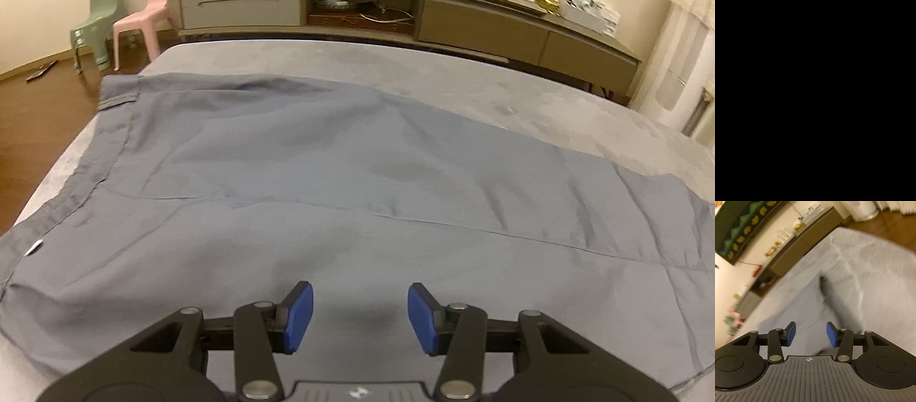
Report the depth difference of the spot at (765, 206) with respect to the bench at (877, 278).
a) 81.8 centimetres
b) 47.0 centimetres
a) 81.8 centimetres
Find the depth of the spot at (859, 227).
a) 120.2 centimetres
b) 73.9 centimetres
a) 120.2 centimetres
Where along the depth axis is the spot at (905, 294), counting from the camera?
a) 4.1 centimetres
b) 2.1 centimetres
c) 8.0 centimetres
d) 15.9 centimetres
d) 15.9 centimetres
